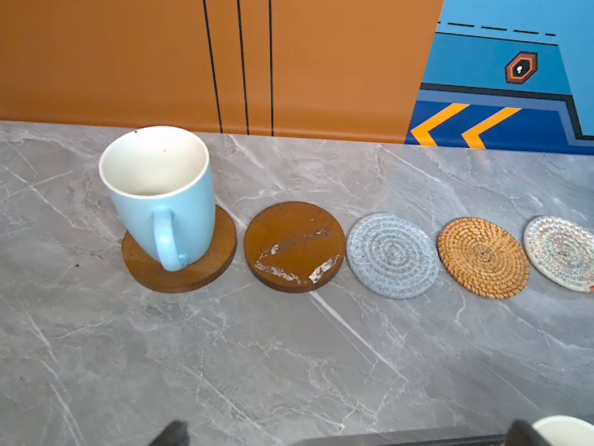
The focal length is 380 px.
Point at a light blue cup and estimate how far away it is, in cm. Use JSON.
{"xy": [153, 165], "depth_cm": 34.5}
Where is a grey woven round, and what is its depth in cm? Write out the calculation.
Pixel: (390, 249)
Opposite edges: (348, 235), (435, 278)
Span in pixels = sqrt((435 - 348)**2 + (278 - 235)**2) = 97 px
Physical span ~ 10.5 cm
Distance = focal length * physical span / span in pixels = 380 * 10.5 / 97 = 41.1 cm
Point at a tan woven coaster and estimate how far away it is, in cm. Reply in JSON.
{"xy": [484, 258], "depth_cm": 43.8}
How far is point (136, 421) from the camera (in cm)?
29.7
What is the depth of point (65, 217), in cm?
40.4
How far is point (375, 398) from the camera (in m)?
0.331
